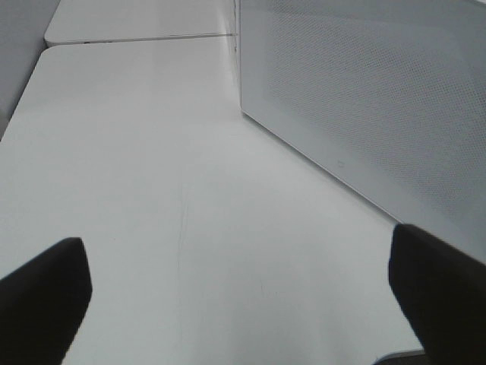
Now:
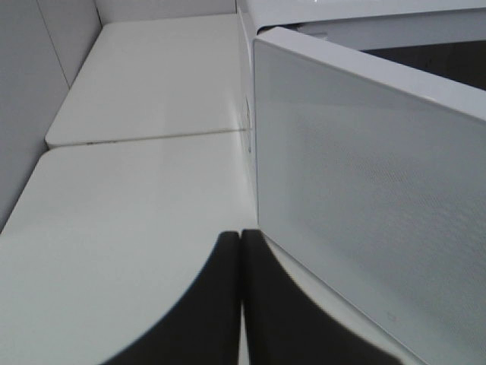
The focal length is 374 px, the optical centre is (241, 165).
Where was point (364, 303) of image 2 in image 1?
[322, 159]
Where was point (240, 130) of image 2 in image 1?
[227, 35]
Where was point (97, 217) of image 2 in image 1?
[99, 101]
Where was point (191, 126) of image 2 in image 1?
[182, 30]
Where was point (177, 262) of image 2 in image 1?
[171, 135]
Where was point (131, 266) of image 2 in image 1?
[132, 137]
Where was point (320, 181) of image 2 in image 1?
[290, 52]
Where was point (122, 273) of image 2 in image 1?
[124, 142]
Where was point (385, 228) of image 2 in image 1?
[338, 85]
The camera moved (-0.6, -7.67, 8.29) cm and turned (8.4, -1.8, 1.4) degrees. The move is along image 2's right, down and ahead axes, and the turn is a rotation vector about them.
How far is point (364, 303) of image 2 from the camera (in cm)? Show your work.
Match in image 1: (322, 159)
Lens distortion: small
Without the rotation = (322, 159) rotated by (-8.4, 1.8, -1.4) degrees = (336, 212)
Parallax in y = 212 - 303 = -91 px
Pixels from centre = 212 - 165 = 47 px
Depth = (focal length * move down - pixels from centre * move ahead) / parallax = (374 * (-7.67) - 47 * 8.29) / (-91) = (-2868.58 - 389.63) / (-91) = -3258.21 / (-91) = 35.8 cm
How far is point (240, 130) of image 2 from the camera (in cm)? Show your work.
Match in image 1: (227, 35)
Lens distortion: small
Without the rotation = (227, 35) rotated by (-8.4, 1.8, -1.4) degrees = (237, 94)
Parallax in y = 94 - 130 = -36 px
Pixels from centre = 94 - 165 = -71 px
Depth = (focal length * move down - pixels from centre * move ahead) / parallax = (374 * (-7.67) - (-71) * 8.29) / (-36) = (-2868.58 - (-588.59)) / (-36) = -2279.99 / (-36) = 63.3 cm
